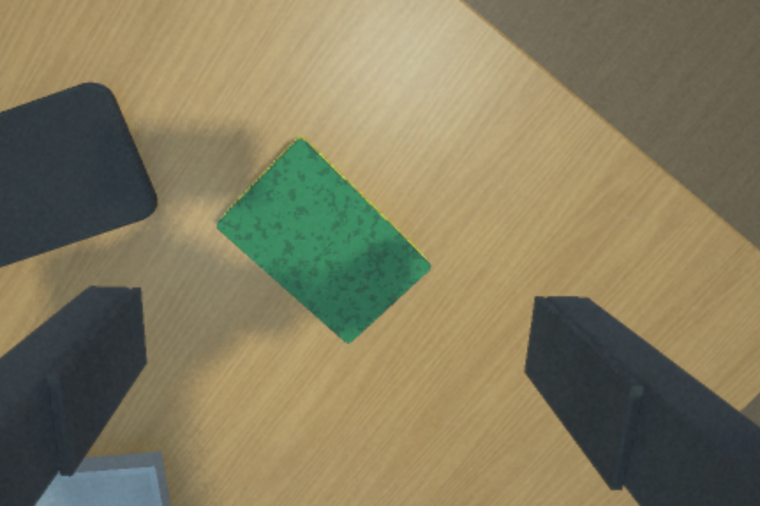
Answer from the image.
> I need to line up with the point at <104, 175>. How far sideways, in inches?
4.6 inches left
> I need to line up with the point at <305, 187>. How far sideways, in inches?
0.5 inches left
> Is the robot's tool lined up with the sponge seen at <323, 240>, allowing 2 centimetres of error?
yes
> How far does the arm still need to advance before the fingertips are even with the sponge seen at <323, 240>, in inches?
4.0 inches
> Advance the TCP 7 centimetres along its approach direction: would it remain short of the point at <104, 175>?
yes
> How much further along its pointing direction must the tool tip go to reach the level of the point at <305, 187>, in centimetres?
10.1 centimetres
